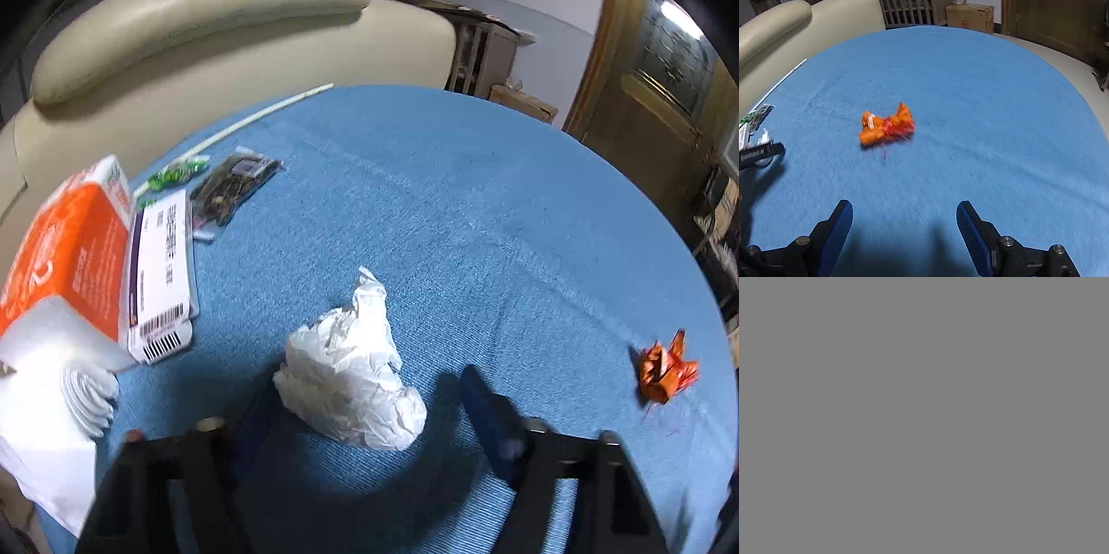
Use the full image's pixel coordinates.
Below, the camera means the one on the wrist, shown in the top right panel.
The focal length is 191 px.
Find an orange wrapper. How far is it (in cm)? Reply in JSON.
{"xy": [885, 128], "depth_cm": 22.4}
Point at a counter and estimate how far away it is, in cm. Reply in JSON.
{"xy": [992, 119], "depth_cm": 23.0}
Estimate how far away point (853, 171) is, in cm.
22.4
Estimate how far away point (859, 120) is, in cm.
27.9
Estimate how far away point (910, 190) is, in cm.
19.5
